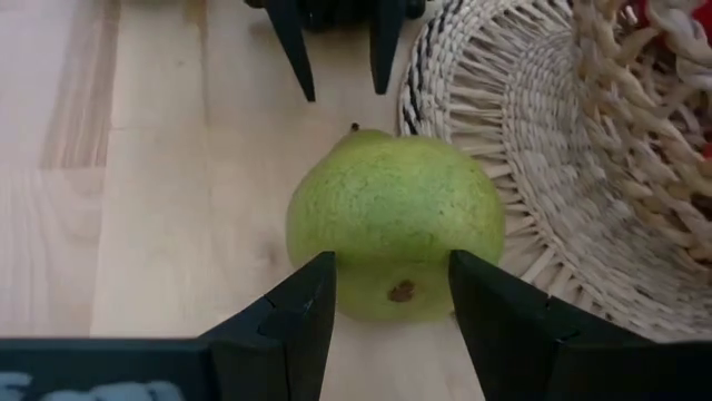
Taking the basket at pixel (643, 65) as the fixed target, in which direction, right or left, must the green pear at pixel (394, 204) travel within the frame?
Answer: right
Moving the gripper 0.1 m ahead, are its fingertips left short of the basket at pixel (643, 65)? True or false?
Answer: false
Direction in the image for moving the green pear at pixel (394, 204) to the basket at pixel (643, 65)? Answer up or down.
Answer: up
